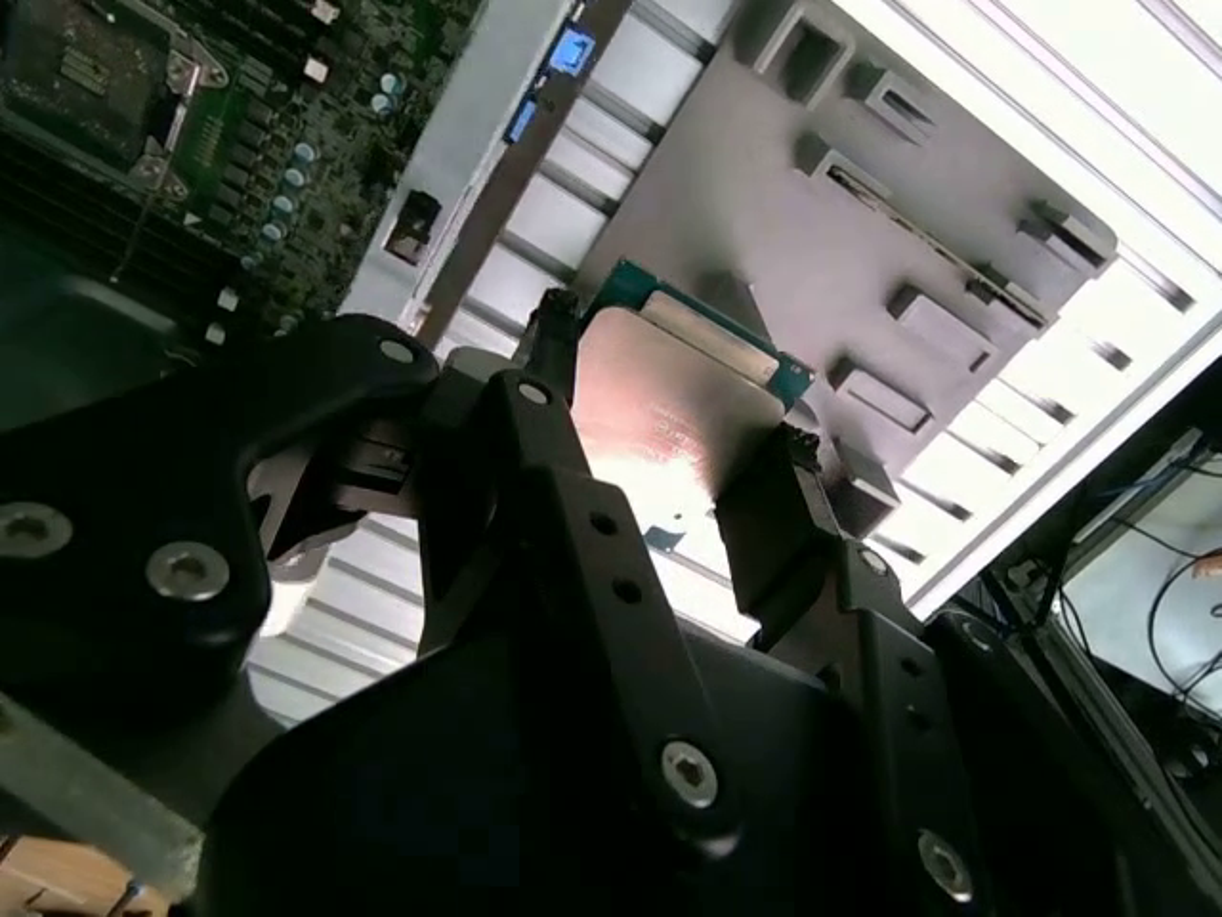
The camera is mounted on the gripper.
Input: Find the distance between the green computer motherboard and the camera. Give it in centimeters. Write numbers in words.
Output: thirty-three centimetres
